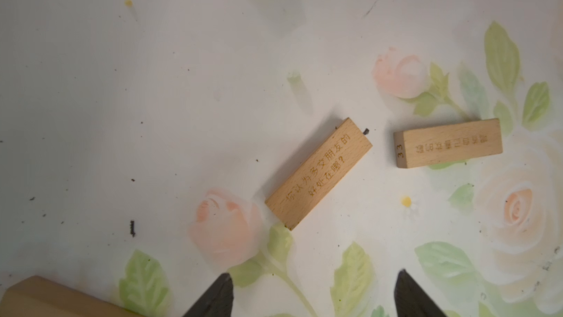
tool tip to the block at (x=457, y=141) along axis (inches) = 3.5
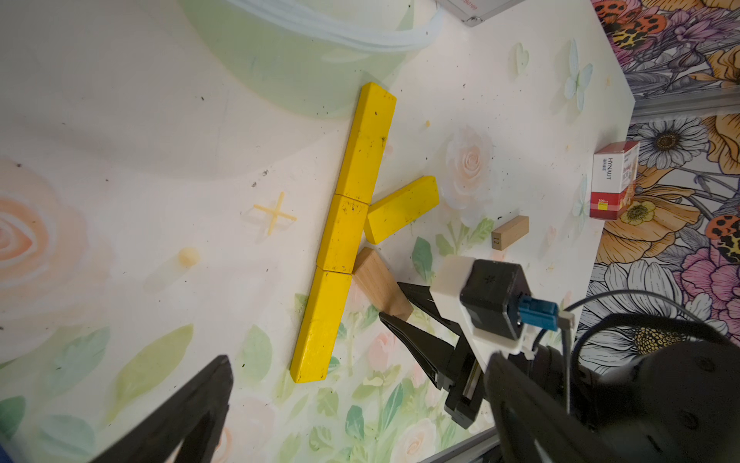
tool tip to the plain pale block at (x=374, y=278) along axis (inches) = 5.3
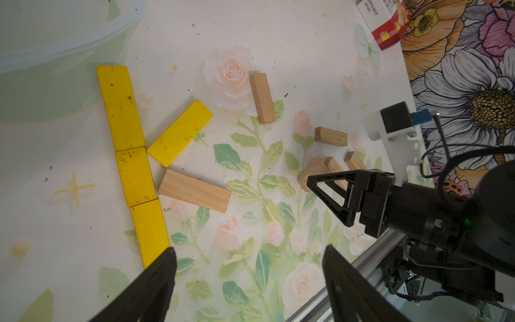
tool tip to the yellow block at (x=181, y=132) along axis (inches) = 6.1
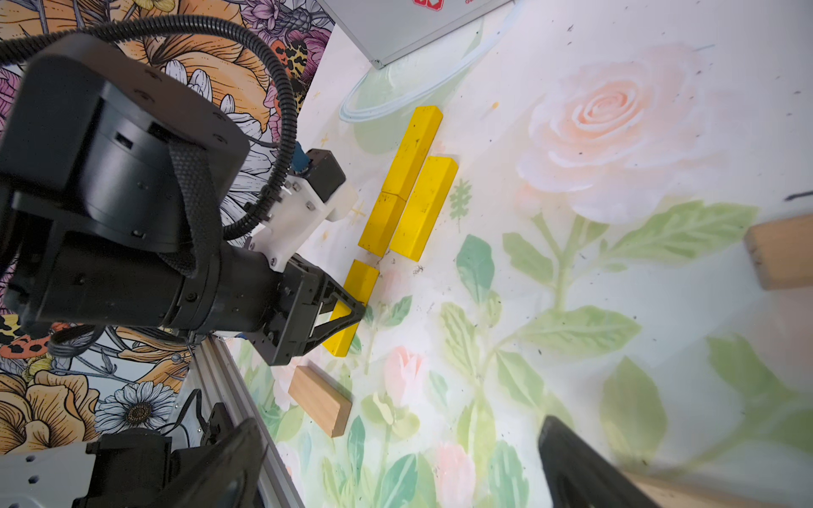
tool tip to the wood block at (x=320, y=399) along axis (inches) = 5.3
